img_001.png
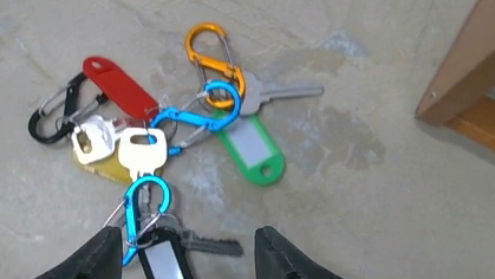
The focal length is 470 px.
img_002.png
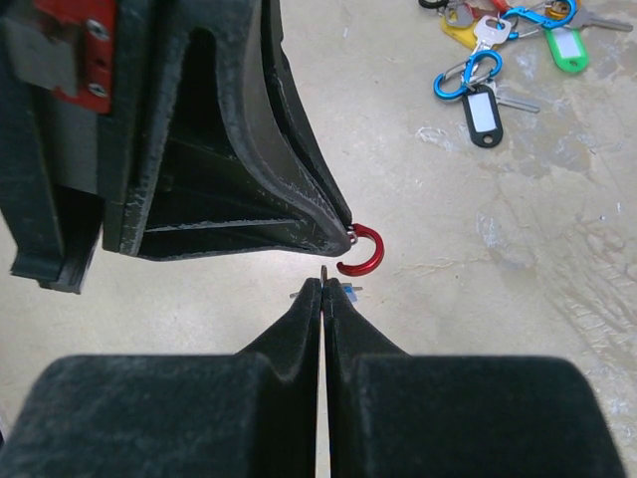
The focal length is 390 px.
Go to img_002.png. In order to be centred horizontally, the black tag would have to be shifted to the left.
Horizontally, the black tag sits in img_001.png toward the left.
